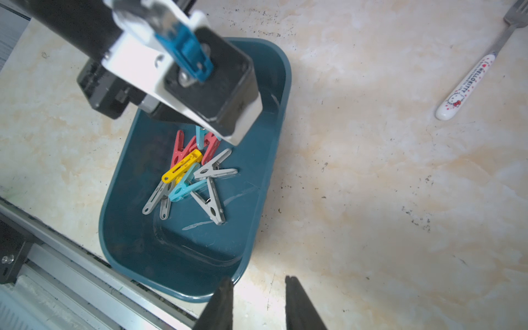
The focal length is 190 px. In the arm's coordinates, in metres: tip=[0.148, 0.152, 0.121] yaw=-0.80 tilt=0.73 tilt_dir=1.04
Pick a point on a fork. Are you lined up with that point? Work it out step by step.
Fork: at (470, 80)
Going straight down, the gripper lands at: (285, 246)
Error right in the image ≈ 0.191 m
Error up in the image ≈ 0.158 m
Image right, in the arm's axes = (cos(yaw), sin(yaw)) = (cos(-0.80), sin(-0.80)) = (0.697, -0.717)
Image up, in the arm's axes = (-sin(yaw), cos(yaw)) = (0.717, 0.697)
Move = error right × image right + error up × image up = 0.191 × (0.697, -0.717) + 0.158 × (0.717, 0.697) = (0.246, -0.027) m
Goal = tip + move = (0.148, 0.152) + (0.246, -0.027) = (0.394, 0.125) m
Length of the move = √(0.246² + (-0.027)²) = 0.247 m
Lined up (within 0.02 m)? 0.247 ≥ 0.02, so no
